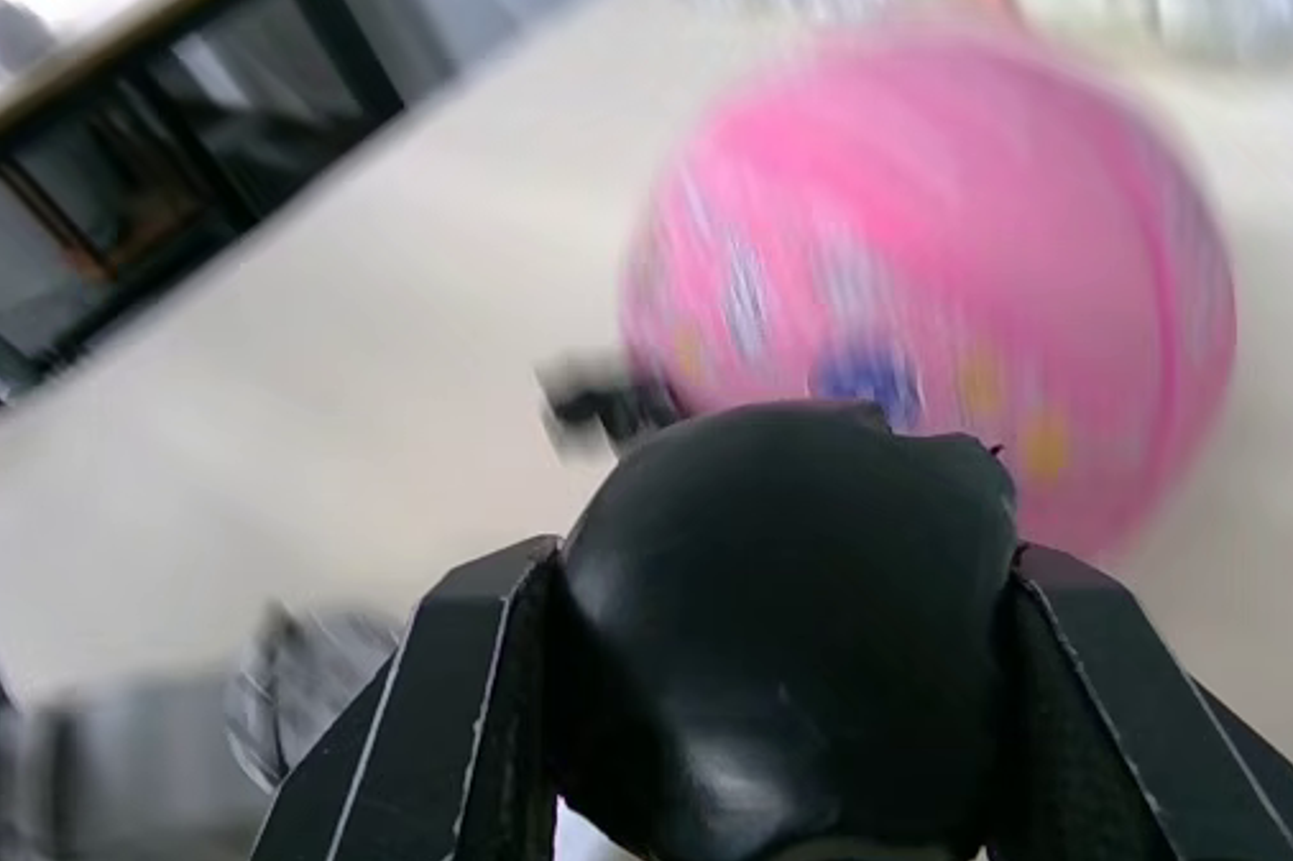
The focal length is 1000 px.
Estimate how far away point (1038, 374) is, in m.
0.25
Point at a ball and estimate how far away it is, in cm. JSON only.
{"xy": [931, 279], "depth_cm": 24.2}
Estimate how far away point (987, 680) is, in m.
0.08
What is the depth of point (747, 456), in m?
0.09
